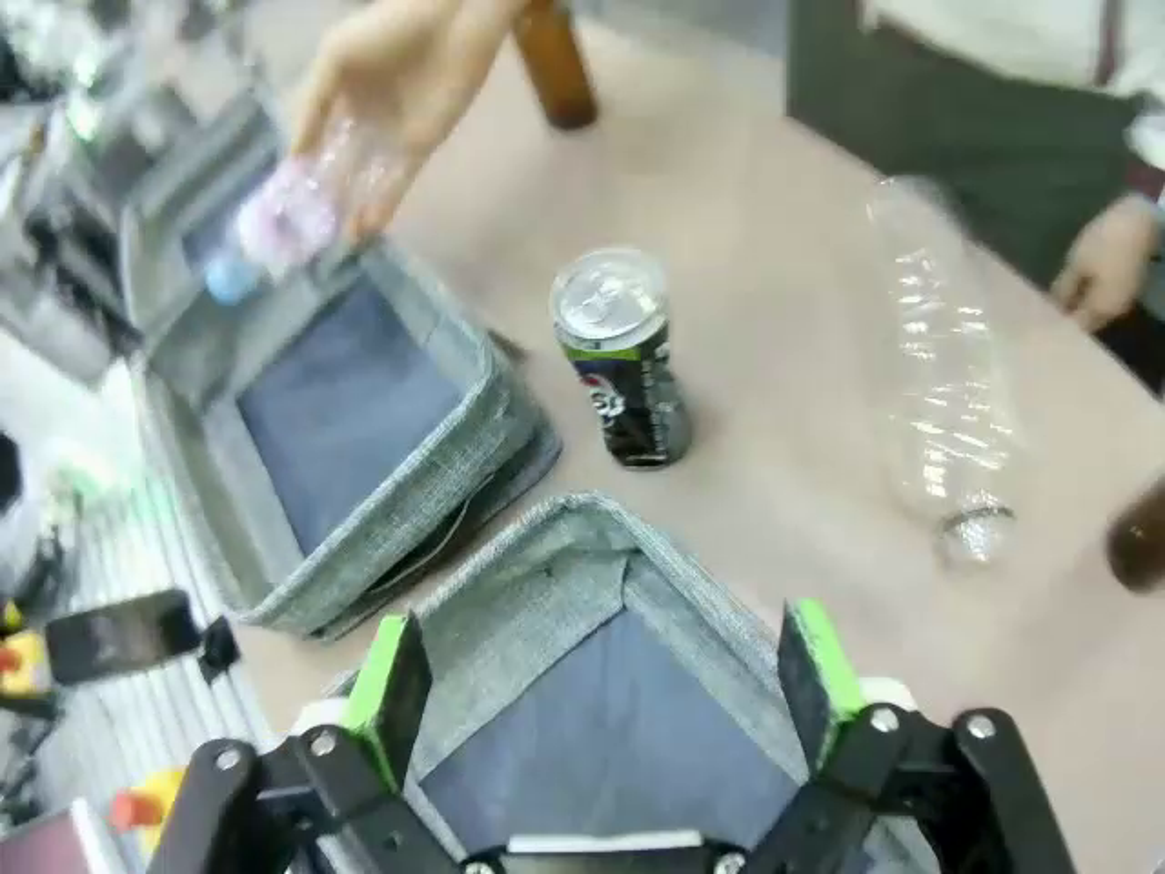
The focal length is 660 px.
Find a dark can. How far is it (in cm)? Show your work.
Pixel: (617, 361)
Edge pixels: (573, 368), (668, 351)
Span in pixels = sqrt((668 - 573)^2 + (368 - 351)^2) = 97 px
Actual span: about 4.7 cm
Distance = focal length * actual span / span in pixels = 660 * 4.7 / 97 = 32.0 cm
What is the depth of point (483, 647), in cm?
35.9
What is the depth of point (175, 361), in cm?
48.7
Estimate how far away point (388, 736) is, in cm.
10.1
